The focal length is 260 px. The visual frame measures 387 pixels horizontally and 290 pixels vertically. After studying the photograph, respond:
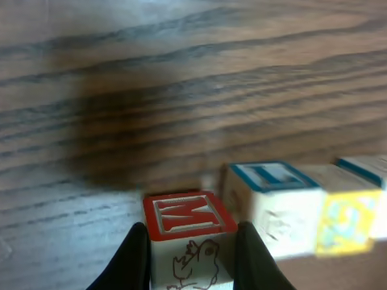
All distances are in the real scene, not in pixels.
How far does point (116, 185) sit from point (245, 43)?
0.260 feet

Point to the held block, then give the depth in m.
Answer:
(189, 219), 0.091 m

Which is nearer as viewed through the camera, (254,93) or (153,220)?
(153,220)

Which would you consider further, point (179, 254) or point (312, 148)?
point (312, 148)

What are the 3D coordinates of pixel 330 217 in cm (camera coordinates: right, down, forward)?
(5.5, 2.9, 10.5)

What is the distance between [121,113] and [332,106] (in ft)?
0.320

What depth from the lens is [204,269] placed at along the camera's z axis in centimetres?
8.4

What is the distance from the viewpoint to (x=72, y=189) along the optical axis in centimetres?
10.6

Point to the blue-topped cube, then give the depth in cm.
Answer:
(268, 181), 10.3 cm

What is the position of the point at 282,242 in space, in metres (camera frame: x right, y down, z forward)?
(0.034, 0.038, 0.102)

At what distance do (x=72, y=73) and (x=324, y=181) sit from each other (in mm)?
110

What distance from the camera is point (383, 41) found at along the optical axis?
12.3 cm

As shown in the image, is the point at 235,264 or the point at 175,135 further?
the point at 175,135

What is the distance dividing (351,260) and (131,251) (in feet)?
0.512

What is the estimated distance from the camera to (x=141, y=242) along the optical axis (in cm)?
7.8

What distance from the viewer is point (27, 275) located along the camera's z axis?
4.42 inches

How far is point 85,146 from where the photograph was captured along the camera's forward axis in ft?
0.335

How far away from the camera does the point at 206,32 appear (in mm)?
101

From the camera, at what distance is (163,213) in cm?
9.6
